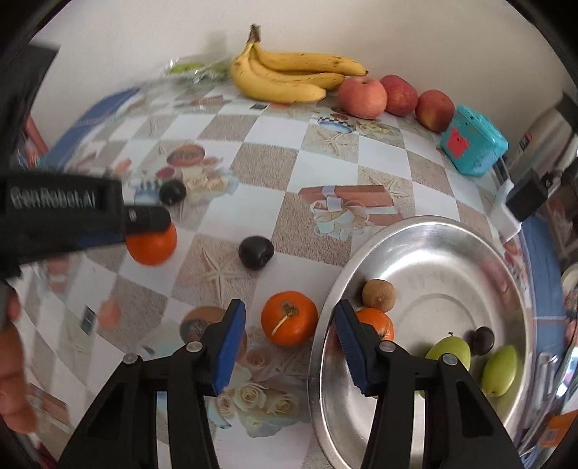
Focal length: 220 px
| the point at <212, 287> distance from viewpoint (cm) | 16.1 |
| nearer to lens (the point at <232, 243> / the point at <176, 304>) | point at <176, 304> |
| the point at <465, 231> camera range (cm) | 15.4 |
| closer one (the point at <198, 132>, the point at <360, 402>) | point at <360, 402> |
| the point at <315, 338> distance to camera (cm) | 11.7 |
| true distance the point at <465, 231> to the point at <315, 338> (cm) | 16.3 |
